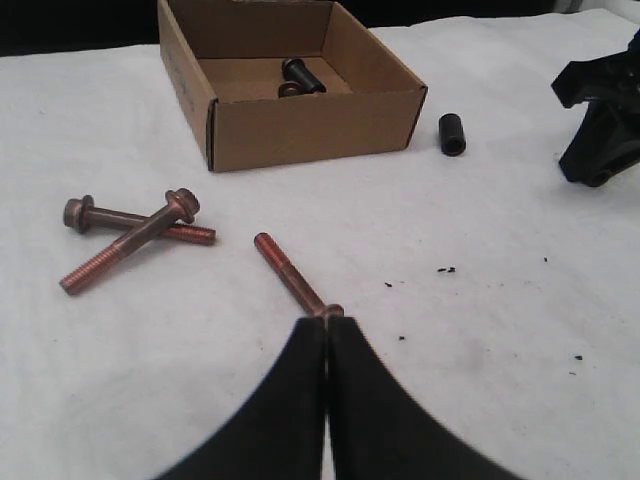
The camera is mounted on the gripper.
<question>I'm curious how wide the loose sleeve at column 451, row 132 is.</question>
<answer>approximately 1.8 cm</answer>
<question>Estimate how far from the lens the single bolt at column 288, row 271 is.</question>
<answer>approximately 24.6 cm</answer>
